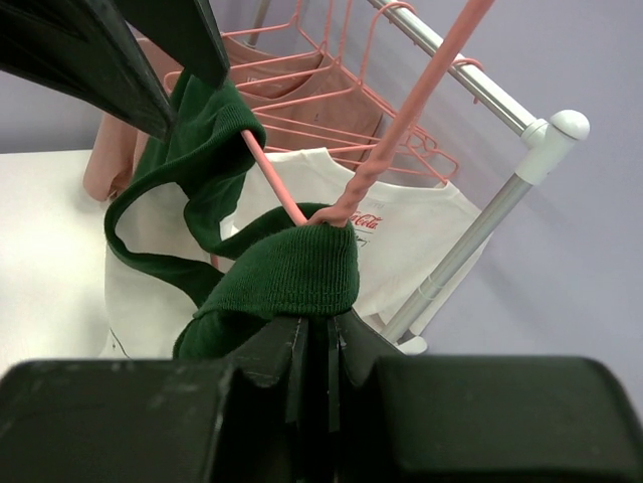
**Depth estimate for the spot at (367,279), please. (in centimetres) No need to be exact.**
About 60 cm.

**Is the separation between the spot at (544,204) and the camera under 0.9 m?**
Yep.

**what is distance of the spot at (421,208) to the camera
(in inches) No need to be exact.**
About 20 in.

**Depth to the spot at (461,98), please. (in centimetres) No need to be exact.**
About 59 cm.

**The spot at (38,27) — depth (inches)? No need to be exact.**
About 5 in.

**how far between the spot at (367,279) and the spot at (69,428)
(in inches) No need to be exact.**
About 23 in.

